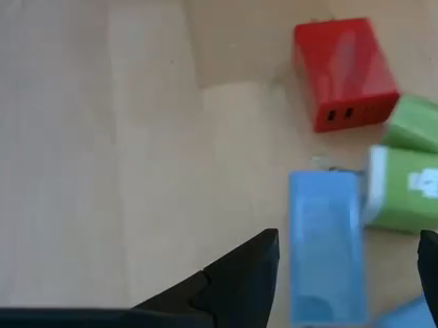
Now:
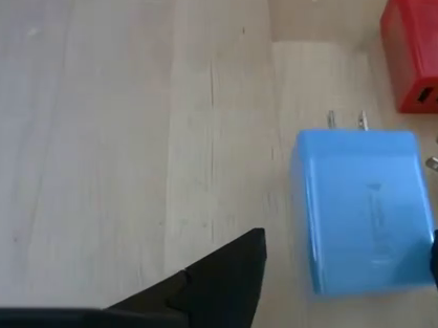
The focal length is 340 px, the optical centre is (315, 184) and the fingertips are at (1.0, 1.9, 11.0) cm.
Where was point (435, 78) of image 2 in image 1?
[333, 102]
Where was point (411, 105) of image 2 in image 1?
[323, 125]
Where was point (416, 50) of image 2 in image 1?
[316, 82]
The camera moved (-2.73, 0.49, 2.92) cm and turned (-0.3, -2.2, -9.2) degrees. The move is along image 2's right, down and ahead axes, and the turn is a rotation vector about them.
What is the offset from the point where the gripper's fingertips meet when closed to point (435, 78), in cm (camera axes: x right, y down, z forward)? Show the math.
In image 1: (333, 102)
Lens distortion: small
Without the rotation = (333, 102) rotated by (0.3, 2.2, 9.2) degrees = (359, 105)
Parallax in x = 359 - 435 = -76 px
Pixels from centre = 359 - 315 = 44 px
Depth = (focal length · move right - pixels from centre · move ahead) / parallax = (340 · (-2.73) - 44 · 2.92) / (-76) = (-928.2 - 128.48) / (-76) = -1056.68 / (-76) = 13.9 cm
Right of the camera = (x - centre x) · depth / focal length = (435 - 315) · 13.9 / 340 = 4.9 cm
Down from the camera = (y - centre y) · depth / focal length = (78 - 184) · 13.9 / 340 = -4.3 cm
From the fingertips = (right, down, depth) - fingertips = (4.9, -4.3, 13.9) - (1.0, 1.9, 11.0) = (3.9, -6.2, 2.9) cm
Would closing now pinch that exact spot? no
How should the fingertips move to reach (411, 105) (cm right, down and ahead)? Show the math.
In image 1: (323, 125)
Lens distortion: small
Without the rotation = (323, 125) rotated by (0.3, 2.2, 9.2) degrees = (346, 126)
Parallax in x = 346 - 411 = -65 px
Pixels from centre = 346 - 315 = 31 px
Depth = (focal length · move right - pixels from centre · move ahead) / parallax = (340 · (-2.73) - 31 · 2.92) / (-65) = (-928.2 - 90.52) / (-65) = -1018.72 / (-65) = 15.7 cm
Right of the camera = (x - centre x) · depth / focal length = (411 - 315) · 15.7 / 340 = 4.4 cm
Down from the camera = (y - centre y) · depth / focal length = (105 - 184) · 15.7 / 340 = -3.6 cm
From the fingertips = (right, down, depth) - fingertips = (4.4, -3.6, 15.7) - (1.0, 1.9, 11.0) = (3.4, -5.5, 4.7) cm
Would closing now pinch that exact spot? no
